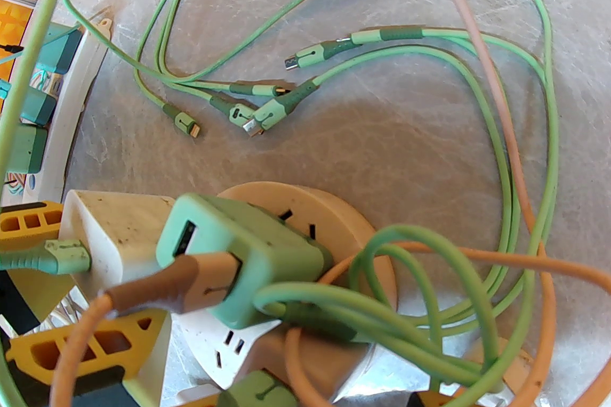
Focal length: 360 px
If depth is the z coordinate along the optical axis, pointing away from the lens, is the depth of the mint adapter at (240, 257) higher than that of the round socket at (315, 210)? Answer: No
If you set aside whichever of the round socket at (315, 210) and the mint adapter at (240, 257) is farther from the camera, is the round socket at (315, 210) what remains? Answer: No
